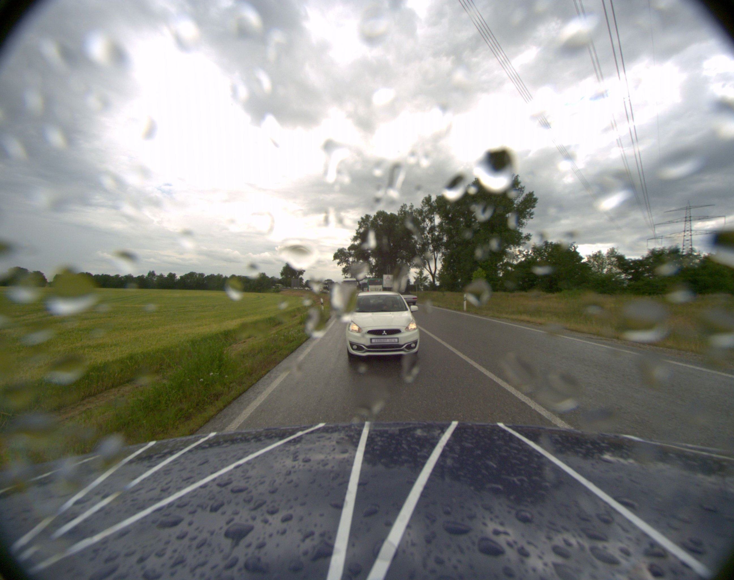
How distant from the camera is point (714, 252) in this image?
34.3 meters

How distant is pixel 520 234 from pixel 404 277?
95.9ft

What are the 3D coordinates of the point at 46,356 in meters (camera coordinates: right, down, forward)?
(-10.09, 2.01, 8.07)

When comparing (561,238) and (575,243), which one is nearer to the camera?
(575,243)

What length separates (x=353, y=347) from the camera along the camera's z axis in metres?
5.34

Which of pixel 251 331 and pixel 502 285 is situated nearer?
pixel 251 331

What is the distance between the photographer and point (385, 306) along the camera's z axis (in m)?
7.62

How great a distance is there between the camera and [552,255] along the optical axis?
52.0 m

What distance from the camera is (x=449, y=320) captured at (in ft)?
42.4

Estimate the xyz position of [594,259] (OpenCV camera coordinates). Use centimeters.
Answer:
(3732, -551, 4251)

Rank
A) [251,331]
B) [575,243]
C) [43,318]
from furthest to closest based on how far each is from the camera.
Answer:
1. [575,243]
2. [43,318]
3. [251,331]

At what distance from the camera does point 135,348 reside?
361 inches

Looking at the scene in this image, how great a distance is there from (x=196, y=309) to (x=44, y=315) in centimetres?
1017

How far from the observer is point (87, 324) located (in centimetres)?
1580

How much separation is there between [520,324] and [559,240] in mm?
55631

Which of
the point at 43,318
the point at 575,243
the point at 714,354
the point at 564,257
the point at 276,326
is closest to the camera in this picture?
the point at 714,354

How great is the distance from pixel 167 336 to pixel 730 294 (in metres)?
45.9

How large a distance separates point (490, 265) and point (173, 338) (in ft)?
199

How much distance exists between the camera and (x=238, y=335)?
12.4 meters

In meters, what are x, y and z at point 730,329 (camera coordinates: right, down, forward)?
(11.04, 1.11, 7.86)

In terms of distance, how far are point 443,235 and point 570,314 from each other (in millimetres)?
66498

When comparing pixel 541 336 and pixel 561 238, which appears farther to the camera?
pixel 561 238

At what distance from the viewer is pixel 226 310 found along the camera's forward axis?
86.6ft
